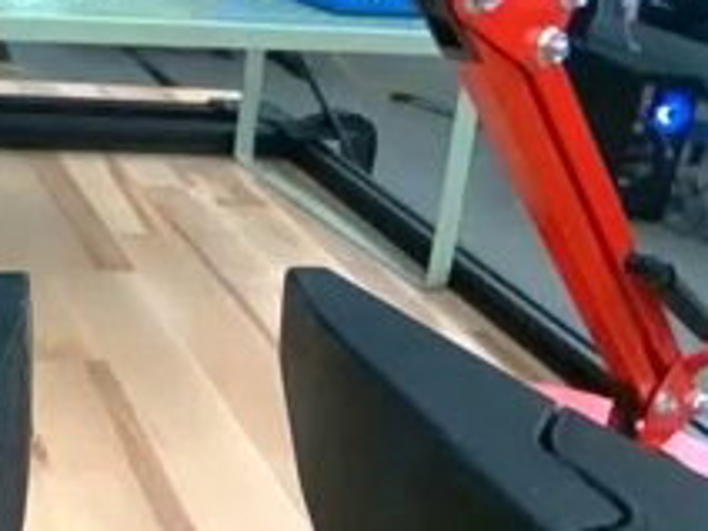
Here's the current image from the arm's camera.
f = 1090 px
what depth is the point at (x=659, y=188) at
3641 mm
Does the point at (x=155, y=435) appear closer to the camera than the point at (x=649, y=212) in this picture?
Yes
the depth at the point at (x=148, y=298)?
570 mm
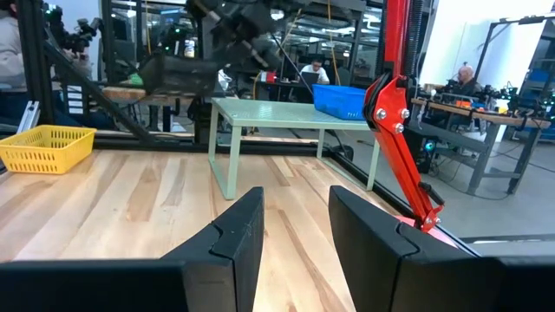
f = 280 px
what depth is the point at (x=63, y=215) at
413 mm
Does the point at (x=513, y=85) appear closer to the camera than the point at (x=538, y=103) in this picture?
No
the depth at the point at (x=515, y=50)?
3498 mm
